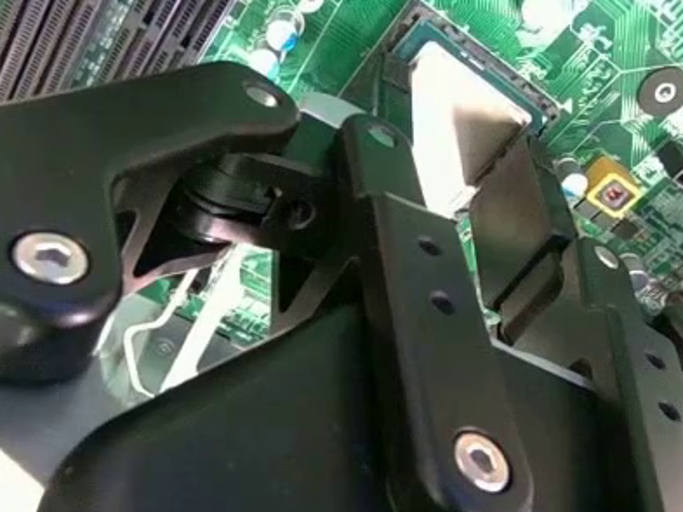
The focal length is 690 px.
A string stretched from the spot at pixel (621,302) to the spot at pixel (265,500) would measure 0.076 meters.
Between the spot at pixel (32,150) and the spot at pixel (638,315), the object deeper in the scene is the spot at pixel (638,315).
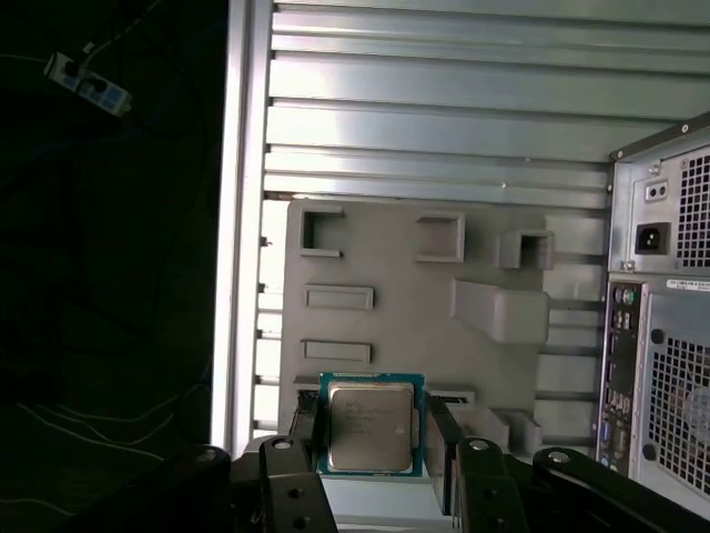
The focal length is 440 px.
A string stretched from the spot at pixel (293,408) to the spot at pixel (217,297) would measure 0.115 meters.
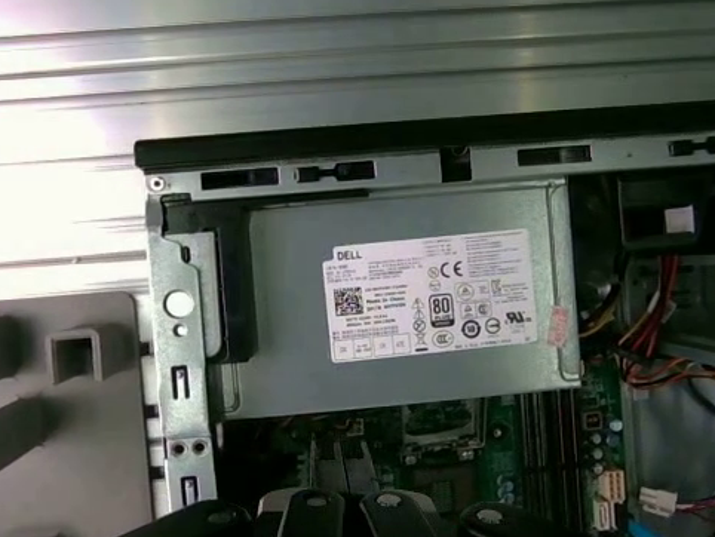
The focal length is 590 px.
A string stretched from the spot at pixel (462,484) to the spot at pixel (647,319) would measure 0.145 meters.
